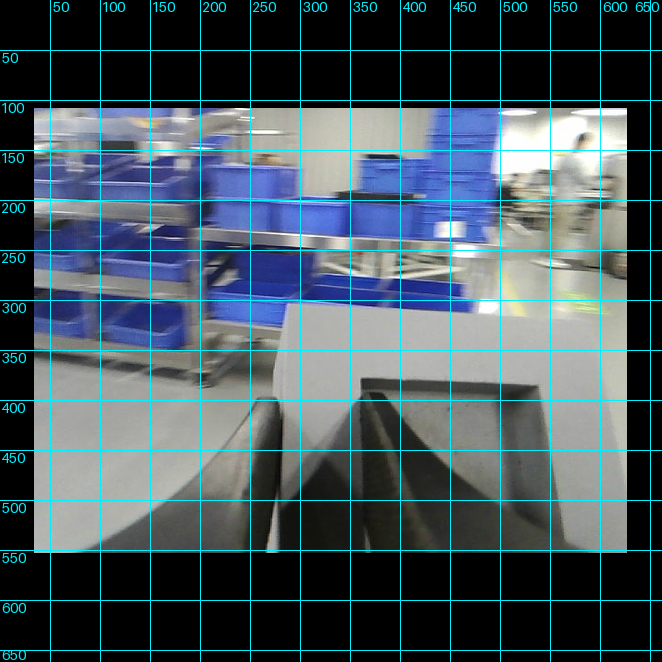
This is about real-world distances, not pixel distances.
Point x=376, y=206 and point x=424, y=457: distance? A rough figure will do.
Approximately 7 feet
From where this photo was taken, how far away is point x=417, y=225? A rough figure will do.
Approximately 7 feet
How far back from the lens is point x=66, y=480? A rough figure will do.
Approximately 6 feet
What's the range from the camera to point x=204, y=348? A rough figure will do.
Approximately 8 feet
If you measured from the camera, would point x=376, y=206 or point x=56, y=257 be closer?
Point x=376, y=206
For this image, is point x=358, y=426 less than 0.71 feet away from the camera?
Yes
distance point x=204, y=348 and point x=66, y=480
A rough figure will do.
Approximately 3 feet
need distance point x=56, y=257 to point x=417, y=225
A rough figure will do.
Approximately 7 feet
